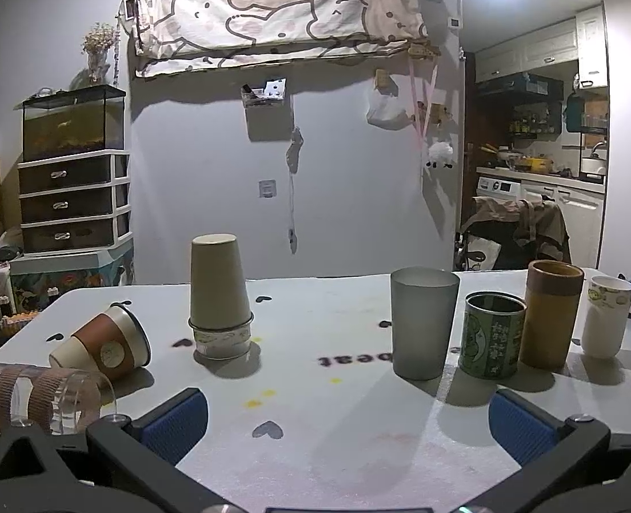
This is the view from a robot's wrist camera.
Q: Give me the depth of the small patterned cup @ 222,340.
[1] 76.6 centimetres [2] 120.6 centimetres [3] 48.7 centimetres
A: 3
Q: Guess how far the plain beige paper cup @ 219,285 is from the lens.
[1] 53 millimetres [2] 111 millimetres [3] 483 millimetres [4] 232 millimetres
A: 3
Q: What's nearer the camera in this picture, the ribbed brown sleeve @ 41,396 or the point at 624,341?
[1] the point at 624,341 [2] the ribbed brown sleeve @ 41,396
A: 2
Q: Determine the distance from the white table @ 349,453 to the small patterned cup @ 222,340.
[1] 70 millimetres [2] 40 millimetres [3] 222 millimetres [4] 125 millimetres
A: 3
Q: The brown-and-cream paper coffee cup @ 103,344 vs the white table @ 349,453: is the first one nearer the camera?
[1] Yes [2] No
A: 2
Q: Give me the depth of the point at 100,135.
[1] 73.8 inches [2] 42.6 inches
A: 2
